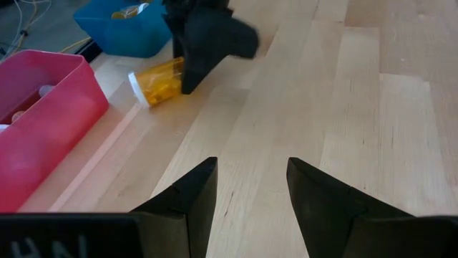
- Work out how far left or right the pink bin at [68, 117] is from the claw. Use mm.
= 194 left
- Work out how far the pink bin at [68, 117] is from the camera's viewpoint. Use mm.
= 258
